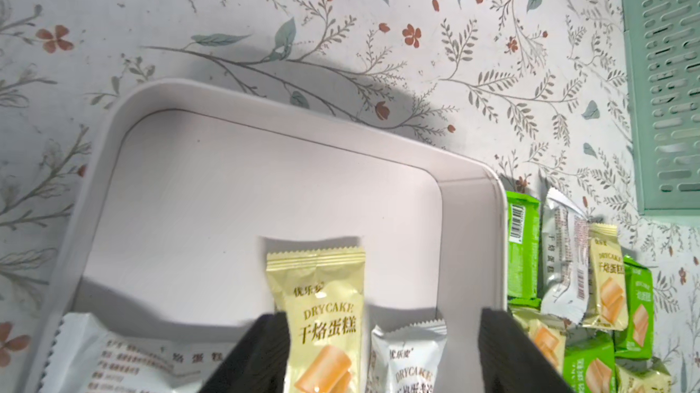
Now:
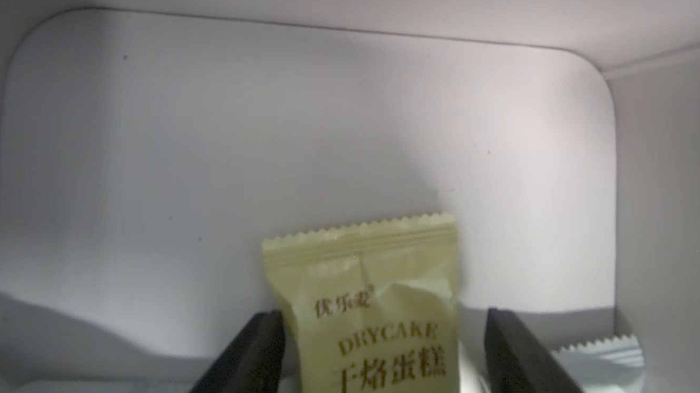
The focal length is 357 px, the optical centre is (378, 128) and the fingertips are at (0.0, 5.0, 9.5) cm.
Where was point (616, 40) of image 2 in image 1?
[442, 171]
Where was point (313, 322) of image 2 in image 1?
[292, 300]
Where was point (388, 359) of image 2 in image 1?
[327, 323]
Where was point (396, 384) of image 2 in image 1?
[330, 337]
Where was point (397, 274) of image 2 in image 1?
[335, 277]
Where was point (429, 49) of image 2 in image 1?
[360, 159]
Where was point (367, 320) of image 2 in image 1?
[319, 300]
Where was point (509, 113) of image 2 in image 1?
[395, 198]
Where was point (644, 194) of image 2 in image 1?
[451, 245]
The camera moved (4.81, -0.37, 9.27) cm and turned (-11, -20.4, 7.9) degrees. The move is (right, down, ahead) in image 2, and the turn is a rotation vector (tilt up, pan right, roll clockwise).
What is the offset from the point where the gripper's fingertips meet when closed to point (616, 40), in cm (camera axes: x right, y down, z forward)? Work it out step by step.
Same point in image 1: (442, 171)
Lens distortion: small, but non-square pixels can throw off triangulation
Estimated depth ≈ 10.0 cm
Right of the camera ≈ 6.7 cm
Down from the camera ≈ -2.3 cm
Offset = (right, down, depth) − fingertips = (6.7, -2.3, 10.0) − (0.0, 5.0, 9.5) = (6.7, -7.3, 0.5) cm
Between the fingers? no
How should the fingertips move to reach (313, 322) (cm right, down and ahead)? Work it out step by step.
Same point in image 1: (292, 300)
Lens distortion: small
Without the rotation = (292, 300) rotated by (11, 20.4, -7.9) degrees = (440, 221)
Shift in x = 440 − 313 = 127 px
Pixels from centre = 440 − 378 = 62 px
Depth = (focal length × move right − pixels from centre × move ahead) / shift = (357 × 4.81 − 62 × 9.27) / 127 = (1717.17 − 574.74) / 127 = 1142.43 / 127 = 9.0 cm
Right of the camera ≈ -1.6 cm
Down from the camera ≈ 4.6 cm
Offset = (right, down, depth) − fingertips = (-1.6, 4.6, 9.0) − (0.0, 5.0, 9.5) = (-1.6, -0.4, -0.5) cm
Between the fingers? yes
